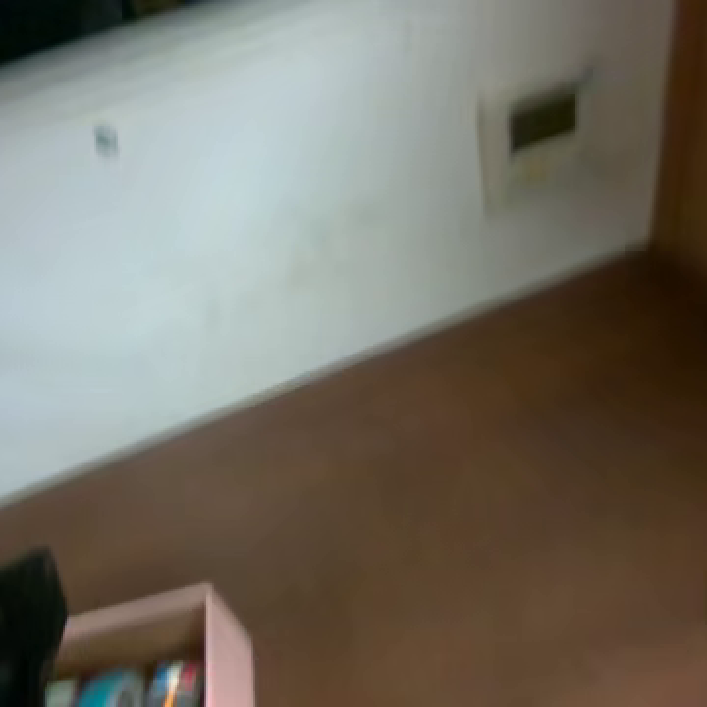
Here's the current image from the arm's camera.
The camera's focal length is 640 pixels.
Q1. Sideways and up-down adjustment to point the claw at the box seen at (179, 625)?
Options: 144 mm to the left and 318 mm up | 144 mm to the left and 318 mm down | 144 mm to the right and 318 mm up | 144 mm to the right and 318 mm down
A1. 144 mm to the left and 318 mm down

Q2. Would moving the gripper 100 mm in its pointing direction leave it still before the box?
Options: Yes | No
A2. Yes

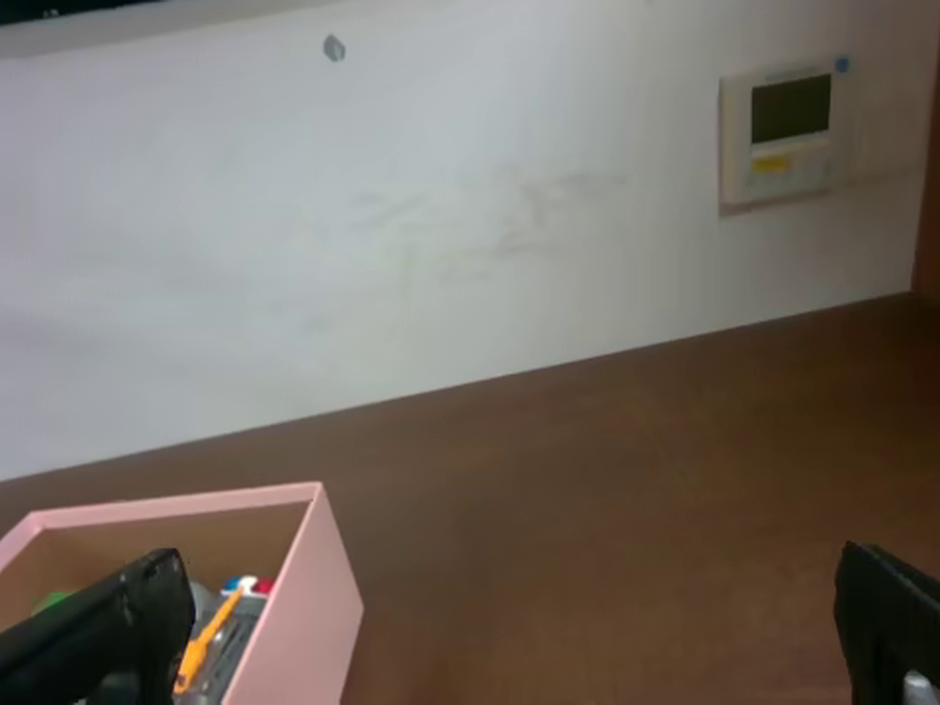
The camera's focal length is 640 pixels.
Q3. Would moving the gripper 110 mm in its pointing direction leave it still before the box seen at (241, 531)?
Options: Yes | No
A3. Yes

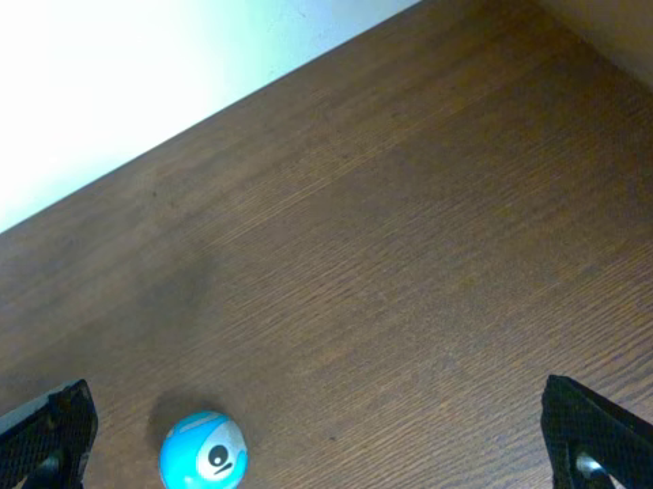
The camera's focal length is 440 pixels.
Q4. Would moving the gripper 90 mm in its pointing direction leave it still before the blue ball?
Options: Yes | No
A4. Yes

